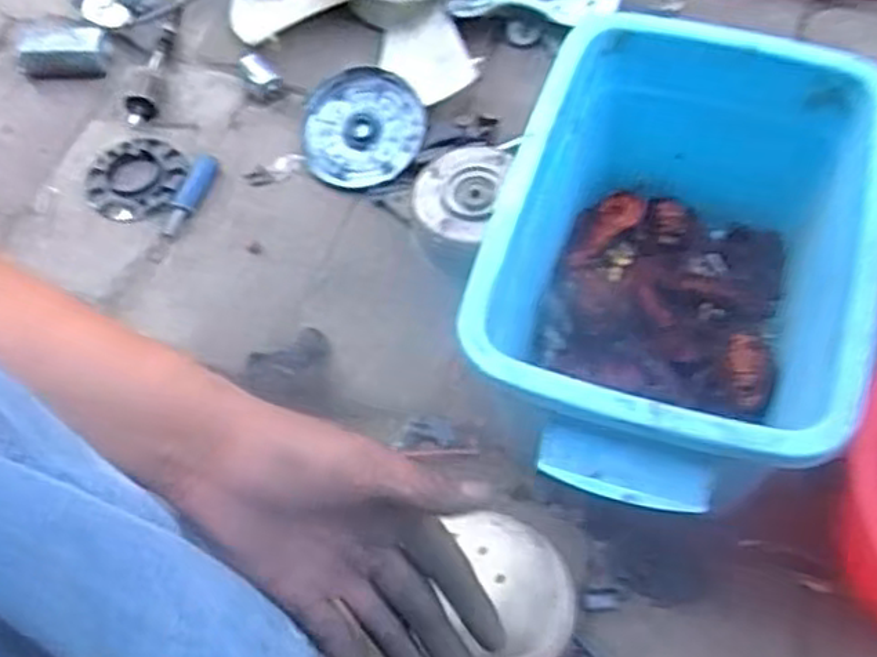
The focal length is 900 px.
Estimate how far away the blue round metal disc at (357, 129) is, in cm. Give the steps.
Edges: (302, 129), (427, 129)
Actual size ≈ 9.8 cm
Apparent size = 427 - 302 = 125 px
Distance from the camera = focal length × actual size / apparent size = 900 × 9.8 / 125 = 70.6 cm
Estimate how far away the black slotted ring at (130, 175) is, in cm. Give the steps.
Edges: (84, 179), (184, 179)
Actual size ≈ 7.8 cm
Apparent size = 184 - 84 = 100 px
Distance from the camera = focal length × actual size / apparent size = 900 × 7.8 / 100 = 70.2 cm
